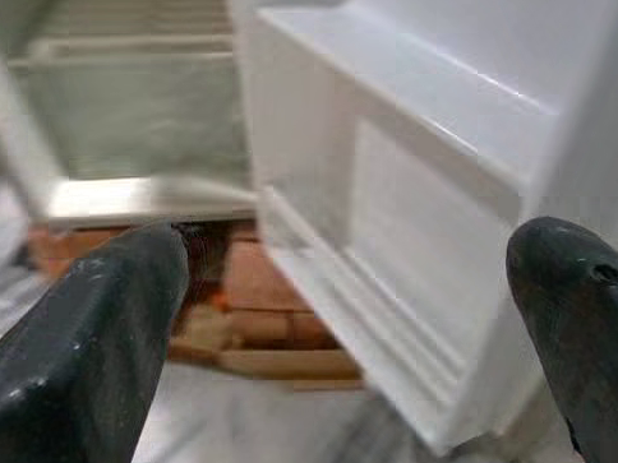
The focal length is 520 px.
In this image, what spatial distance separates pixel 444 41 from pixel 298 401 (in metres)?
0.647

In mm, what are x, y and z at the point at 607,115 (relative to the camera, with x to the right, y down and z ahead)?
(138, -54, 234)

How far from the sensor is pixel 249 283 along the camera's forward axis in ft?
2.591

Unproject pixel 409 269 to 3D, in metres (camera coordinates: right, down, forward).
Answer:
(0.107, 0.041, 0.554)

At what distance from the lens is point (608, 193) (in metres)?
0.273

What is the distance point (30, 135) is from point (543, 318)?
2.673 feet

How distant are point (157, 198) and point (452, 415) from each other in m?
0.571

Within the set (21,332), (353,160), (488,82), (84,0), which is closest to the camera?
(21,332)

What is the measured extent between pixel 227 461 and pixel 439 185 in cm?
56.7

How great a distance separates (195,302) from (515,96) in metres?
0.755

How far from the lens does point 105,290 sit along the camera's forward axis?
70 millimetres

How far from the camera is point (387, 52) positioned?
0.393 meters

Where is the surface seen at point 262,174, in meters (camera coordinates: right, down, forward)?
(-0.053, -0.066, 0.597)

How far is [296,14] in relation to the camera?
1.461 feet

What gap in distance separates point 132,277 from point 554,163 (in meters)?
0.241

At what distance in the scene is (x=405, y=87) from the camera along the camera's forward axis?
0.362 metres

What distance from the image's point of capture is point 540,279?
0.091 meters

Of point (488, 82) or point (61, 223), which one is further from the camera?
point (61, 223)

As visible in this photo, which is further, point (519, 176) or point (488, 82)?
point (488, 82)

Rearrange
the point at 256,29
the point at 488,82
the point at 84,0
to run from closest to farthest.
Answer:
the point at 488,82 < the point at 256,29 < the point at 84,0

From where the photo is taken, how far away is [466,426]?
47.6cm

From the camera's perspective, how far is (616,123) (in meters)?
0.237
